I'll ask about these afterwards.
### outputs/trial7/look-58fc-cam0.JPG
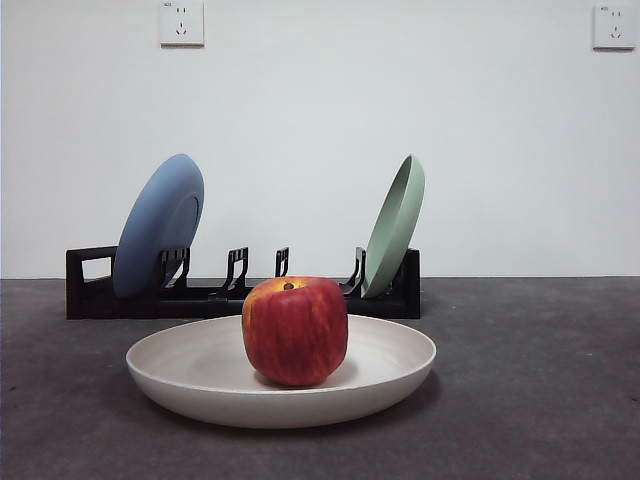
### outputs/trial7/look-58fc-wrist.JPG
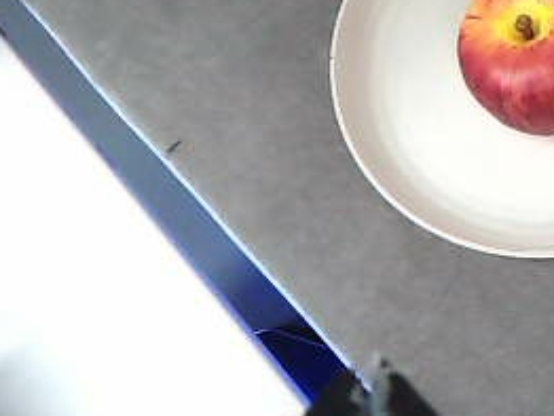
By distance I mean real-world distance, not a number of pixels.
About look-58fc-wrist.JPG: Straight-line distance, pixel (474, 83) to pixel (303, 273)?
Around 12.5 cm.
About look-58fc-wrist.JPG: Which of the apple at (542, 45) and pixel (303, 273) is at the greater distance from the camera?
Pixel (303, 273).
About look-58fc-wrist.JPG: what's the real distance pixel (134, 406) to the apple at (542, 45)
Around 25.3 cm.
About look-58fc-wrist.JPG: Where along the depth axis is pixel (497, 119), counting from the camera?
Around 41.9 cm.
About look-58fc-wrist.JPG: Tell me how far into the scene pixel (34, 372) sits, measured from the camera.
Around 48.6 cm.
